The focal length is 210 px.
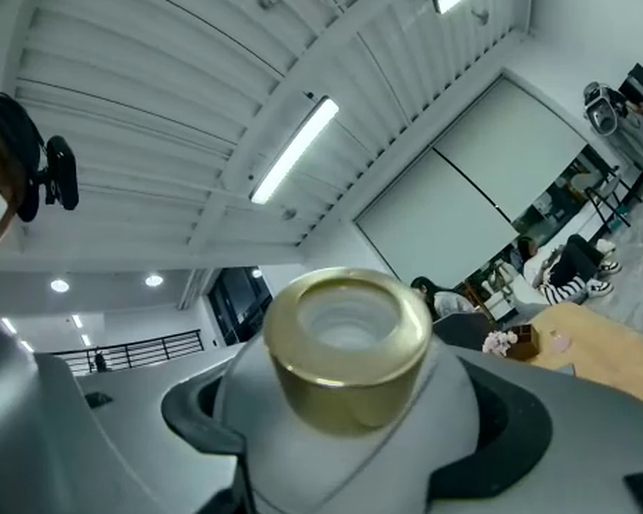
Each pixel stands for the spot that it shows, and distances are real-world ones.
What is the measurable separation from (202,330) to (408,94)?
334.73 inches

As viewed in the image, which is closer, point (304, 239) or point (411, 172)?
point (411, 172)

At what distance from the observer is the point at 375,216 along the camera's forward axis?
3.258 meters

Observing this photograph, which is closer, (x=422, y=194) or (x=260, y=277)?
(x=422, y=194)

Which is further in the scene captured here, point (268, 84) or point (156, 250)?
point (156, 250)

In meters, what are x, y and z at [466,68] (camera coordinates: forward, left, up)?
(1.878, -2.052, 2.767)

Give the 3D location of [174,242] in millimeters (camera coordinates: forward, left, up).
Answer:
(2273, 1767, 149)

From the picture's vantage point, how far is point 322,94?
1658 millimetres

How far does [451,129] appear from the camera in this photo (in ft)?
7.838

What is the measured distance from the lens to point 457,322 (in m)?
1.130

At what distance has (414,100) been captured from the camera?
2.146 metres

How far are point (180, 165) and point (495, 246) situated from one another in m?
3.668

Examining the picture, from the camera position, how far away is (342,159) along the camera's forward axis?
258.0cm

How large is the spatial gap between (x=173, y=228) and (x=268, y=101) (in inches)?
66.54

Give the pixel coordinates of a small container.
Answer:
(347, 373)

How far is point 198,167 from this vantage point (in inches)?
67.87

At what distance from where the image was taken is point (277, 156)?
1.695 metres

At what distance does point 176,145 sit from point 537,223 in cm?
403.2
